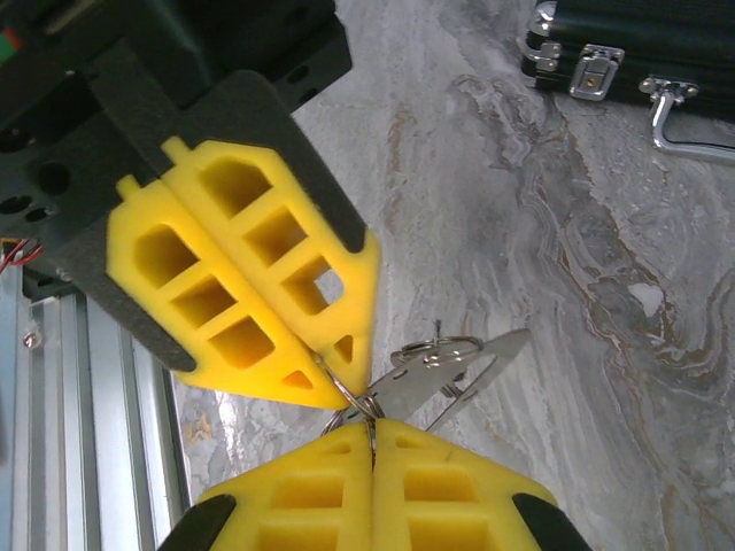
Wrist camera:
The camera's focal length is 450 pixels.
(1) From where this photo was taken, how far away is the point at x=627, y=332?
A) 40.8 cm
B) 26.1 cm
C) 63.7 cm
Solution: B
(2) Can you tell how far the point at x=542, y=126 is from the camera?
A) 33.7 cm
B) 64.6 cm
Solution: A
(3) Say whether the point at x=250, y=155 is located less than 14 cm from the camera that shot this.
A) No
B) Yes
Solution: B
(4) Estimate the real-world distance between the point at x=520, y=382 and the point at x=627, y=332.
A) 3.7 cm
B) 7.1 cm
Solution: B
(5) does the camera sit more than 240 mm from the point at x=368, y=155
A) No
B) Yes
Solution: B
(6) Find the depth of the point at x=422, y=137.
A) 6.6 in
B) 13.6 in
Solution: B
